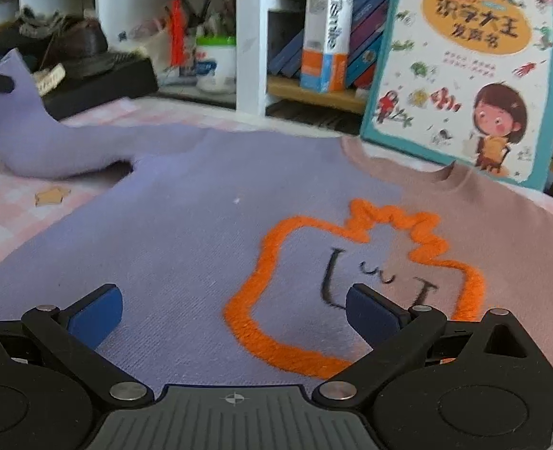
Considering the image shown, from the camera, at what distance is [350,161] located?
0.348 metres

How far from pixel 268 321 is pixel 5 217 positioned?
234 millimetres

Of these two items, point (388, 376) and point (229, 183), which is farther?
point (229, 183)

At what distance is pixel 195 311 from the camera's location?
0.569 ft

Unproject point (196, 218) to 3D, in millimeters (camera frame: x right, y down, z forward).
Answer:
(-56, -4, 244)

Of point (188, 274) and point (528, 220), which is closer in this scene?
point (188, 274)

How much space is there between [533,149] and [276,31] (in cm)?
40.3

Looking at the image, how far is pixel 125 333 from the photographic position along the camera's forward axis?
6.08 inches

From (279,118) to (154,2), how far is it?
53.5 centimetres

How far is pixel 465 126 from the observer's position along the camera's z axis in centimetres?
36.5

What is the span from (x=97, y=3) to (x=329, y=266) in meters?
0.743

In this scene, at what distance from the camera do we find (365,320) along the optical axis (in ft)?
0.389

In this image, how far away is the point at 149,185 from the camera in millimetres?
272

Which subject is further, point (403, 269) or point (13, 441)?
point (403, 269)

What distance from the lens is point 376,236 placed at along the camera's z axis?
0.245 m

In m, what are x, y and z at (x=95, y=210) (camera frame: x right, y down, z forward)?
(-0.129, -0.009, 0.232)

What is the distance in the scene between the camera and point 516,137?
337 millimetres

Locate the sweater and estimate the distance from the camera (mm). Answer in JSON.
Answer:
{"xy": [173, 228], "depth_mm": 231}
